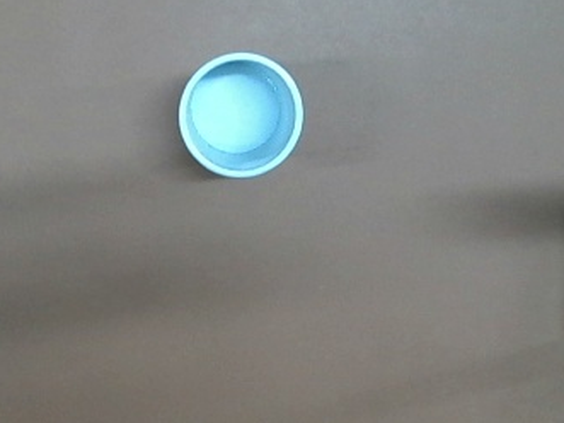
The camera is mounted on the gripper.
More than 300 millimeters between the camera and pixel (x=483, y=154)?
yep

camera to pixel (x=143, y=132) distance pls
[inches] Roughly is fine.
~23 inches

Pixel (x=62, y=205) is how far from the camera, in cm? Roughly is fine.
~58 centimeters

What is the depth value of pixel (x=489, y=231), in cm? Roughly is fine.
~61 centimeters

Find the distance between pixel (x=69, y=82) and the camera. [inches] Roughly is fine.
~22 inches

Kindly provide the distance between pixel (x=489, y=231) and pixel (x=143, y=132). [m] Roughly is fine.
~0.32 meters

